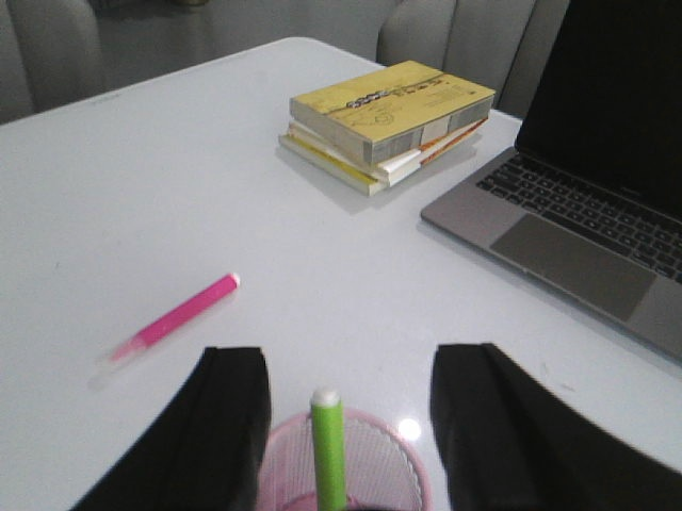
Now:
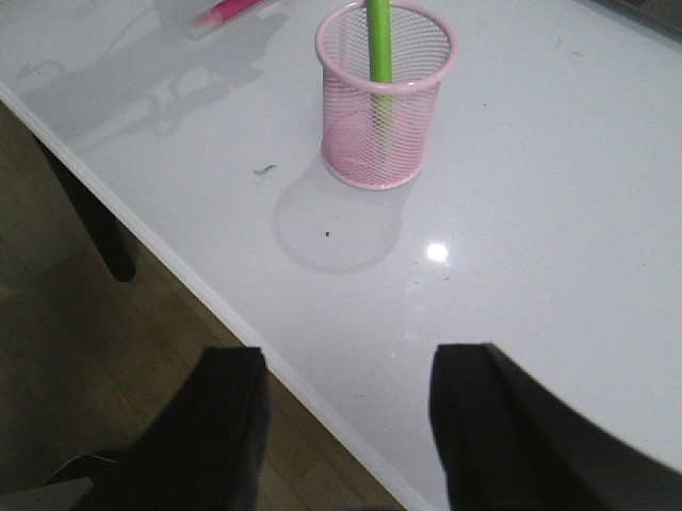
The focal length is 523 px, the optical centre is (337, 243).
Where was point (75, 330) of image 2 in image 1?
out of view
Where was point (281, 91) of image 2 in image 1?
hidden
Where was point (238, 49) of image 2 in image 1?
[160, 394]
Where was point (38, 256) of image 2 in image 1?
out of view
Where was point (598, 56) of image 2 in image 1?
[594, 396]
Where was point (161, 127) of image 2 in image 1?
out of view
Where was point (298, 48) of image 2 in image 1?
hidden
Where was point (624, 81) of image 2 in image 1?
[632, 435]
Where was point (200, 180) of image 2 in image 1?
out of view
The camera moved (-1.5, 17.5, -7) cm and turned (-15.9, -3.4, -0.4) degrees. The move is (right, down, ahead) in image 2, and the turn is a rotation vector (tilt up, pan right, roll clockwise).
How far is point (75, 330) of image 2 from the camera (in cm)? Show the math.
In image 1: out of view, so can't triangulate
Depth ≈ 117.5 cm
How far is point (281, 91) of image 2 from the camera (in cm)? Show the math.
In image 1: hidden, so can't triangulate
Depth ≈ 45.0 cm
